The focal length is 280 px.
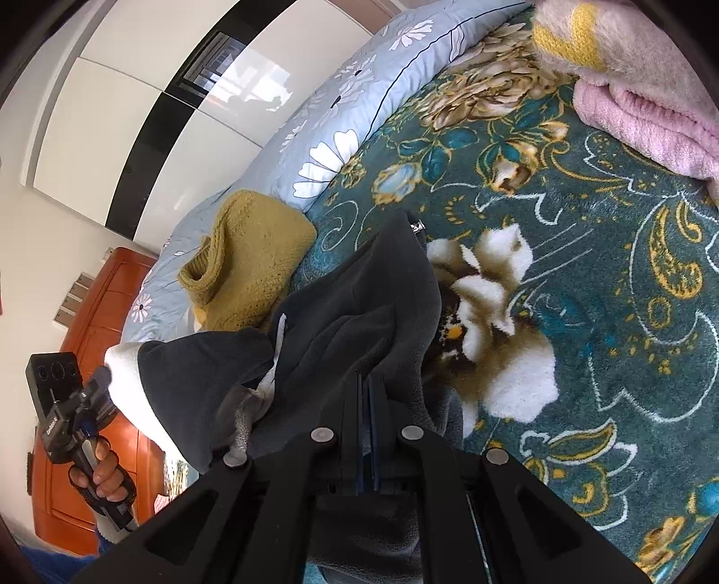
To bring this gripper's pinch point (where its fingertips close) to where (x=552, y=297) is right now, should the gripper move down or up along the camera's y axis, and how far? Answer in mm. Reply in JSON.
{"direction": "up", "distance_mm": 43}

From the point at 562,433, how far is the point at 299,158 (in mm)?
527

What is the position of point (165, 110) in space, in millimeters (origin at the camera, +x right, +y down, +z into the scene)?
(-1143, -1170, 996)

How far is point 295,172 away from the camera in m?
0.430

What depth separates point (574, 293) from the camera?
0.402ft

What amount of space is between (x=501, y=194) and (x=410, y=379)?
0.517ft

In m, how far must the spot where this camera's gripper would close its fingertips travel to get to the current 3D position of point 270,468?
0.068

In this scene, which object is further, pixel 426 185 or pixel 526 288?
pixel 426 185

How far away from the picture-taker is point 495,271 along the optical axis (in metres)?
0.169

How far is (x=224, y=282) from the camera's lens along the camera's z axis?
39.5 centimetres

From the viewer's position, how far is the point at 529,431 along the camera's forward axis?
0.117 metres

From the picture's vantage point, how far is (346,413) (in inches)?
3.51

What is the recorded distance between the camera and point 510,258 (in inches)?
6.41

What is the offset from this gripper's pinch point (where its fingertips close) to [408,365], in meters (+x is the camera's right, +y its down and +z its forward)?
(0.025, -0.006, 0.014)

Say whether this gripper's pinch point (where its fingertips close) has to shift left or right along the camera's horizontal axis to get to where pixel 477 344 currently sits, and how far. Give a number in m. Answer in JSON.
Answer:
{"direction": "right", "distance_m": 0.073}

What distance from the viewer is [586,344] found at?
109mm

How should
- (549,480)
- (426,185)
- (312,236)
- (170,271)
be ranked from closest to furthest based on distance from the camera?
(549,480) < (426,185) < (312,236) < (170,271)

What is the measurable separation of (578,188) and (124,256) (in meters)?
1.962

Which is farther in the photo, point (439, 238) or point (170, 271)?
point (170, 271)

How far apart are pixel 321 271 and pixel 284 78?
1544 mm

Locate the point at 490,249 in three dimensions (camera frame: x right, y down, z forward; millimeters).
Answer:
(93, -42, 177)

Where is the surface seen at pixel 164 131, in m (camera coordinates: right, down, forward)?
(-1.173, -1.068, 1.087)

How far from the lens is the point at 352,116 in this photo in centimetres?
36.2

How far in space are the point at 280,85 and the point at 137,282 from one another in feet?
4.527

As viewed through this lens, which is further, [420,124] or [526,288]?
[420,124]

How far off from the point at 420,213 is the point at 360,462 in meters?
0.225

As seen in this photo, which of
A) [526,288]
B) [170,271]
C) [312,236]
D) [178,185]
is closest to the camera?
[526,288]
